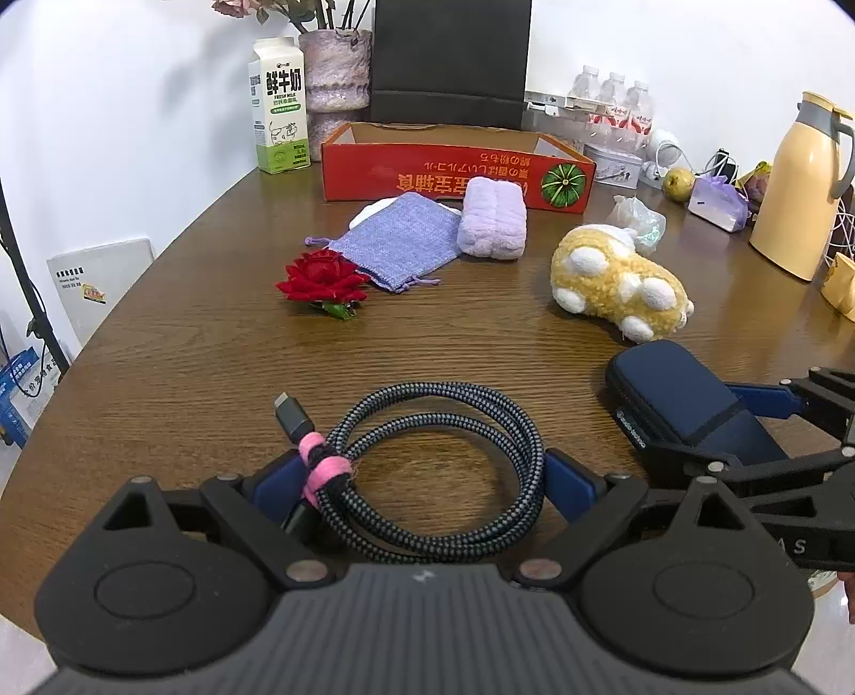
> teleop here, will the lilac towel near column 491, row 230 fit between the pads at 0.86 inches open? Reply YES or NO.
NO
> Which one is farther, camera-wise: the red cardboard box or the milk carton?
milk carton
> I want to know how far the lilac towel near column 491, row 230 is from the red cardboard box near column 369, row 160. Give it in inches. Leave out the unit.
7.7
